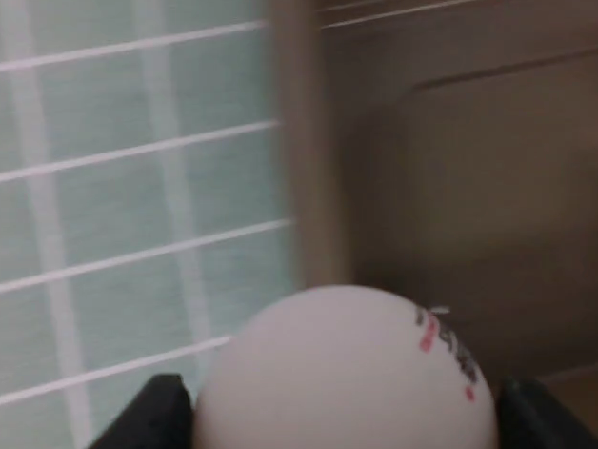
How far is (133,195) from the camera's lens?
318mm

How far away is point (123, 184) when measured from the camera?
0.317m

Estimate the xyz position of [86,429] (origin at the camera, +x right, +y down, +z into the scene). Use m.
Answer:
(-0.077, 0.074, 0.314)

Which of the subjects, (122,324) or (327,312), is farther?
(122,324)

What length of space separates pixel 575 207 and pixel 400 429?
0.881 feet

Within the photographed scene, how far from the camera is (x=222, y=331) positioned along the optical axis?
0.322 metres

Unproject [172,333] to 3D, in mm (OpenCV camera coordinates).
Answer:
(-47, 40, 319)

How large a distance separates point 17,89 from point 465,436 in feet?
0.833

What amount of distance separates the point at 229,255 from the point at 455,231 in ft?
0.293

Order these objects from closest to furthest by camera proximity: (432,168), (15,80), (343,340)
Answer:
(343,340), (15,80), (432,168)

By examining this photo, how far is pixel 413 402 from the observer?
0.326 ft

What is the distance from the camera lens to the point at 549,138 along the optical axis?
343 millimetres

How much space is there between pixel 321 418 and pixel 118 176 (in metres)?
0.233

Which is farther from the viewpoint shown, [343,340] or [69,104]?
[69,104]

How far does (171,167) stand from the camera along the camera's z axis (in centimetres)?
32.0

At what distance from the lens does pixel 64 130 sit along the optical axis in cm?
31.4

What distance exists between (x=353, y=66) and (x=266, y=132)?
0.043m

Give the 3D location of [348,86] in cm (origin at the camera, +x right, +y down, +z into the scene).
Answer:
(1.9, -5.3, 33.0)

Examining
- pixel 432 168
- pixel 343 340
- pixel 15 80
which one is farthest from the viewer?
pixel 432 168

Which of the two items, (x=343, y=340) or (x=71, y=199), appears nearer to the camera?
(x=343, y=340)

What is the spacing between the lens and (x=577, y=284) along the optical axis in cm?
34.5

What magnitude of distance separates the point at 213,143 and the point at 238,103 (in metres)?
0.018

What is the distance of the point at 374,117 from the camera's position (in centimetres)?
33.2
